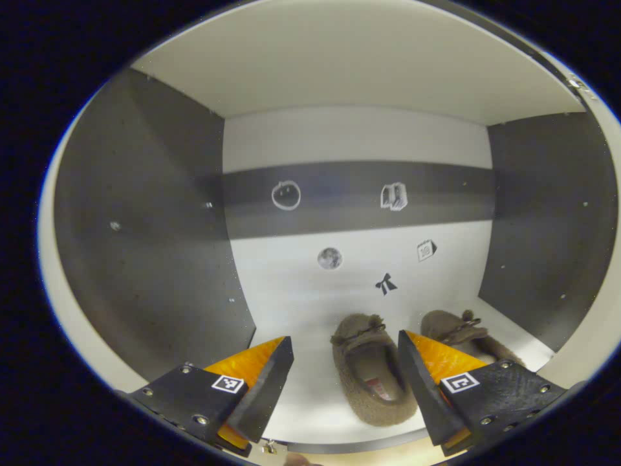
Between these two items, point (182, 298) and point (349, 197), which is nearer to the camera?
point (182, 298)

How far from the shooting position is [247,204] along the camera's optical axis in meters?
0.319

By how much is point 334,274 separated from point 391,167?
0.227 meters

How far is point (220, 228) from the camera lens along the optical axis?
0.302m

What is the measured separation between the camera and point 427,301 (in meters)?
0.359

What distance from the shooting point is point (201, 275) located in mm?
232

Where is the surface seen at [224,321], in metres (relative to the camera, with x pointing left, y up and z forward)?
(0.131, -0.145, 0.261)

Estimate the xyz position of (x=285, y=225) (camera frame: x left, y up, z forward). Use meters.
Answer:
(0.040, 0.013, 0.327)

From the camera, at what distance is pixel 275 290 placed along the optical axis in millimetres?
353

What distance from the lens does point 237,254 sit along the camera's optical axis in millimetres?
338

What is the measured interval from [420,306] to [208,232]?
1.377ft

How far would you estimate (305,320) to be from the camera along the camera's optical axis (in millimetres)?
367

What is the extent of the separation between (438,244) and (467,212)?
96 millimetres

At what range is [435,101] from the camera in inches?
8.62

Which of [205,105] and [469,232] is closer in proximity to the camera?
[205,105]

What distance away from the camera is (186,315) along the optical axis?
7.11 inches

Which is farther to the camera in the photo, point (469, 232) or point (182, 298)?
point (469, 232)

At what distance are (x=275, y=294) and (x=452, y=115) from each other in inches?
19.90

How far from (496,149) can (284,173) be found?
416mm

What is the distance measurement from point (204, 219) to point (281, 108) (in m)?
0.231

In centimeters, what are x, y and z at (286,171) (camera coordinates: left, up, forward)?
(3.9, 10.8, 30.8)
